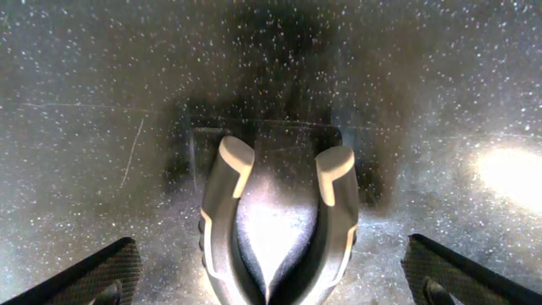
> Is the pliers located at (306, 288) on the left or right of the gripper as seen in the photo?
Right.
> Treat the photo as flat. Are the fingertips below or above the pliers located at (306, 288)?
Above.
